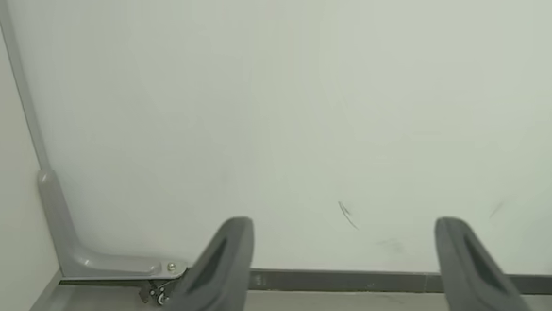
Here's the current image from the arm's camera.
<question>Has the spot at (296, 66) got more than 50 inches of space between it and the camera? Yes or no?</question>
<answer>No.</answer>
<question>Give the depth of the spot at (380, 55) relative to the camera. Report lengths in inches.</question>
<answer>Close to 28.2 inches.</answer>
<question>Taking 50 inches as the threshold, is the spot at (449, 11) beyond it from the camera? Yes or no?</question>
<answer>No.</answer>
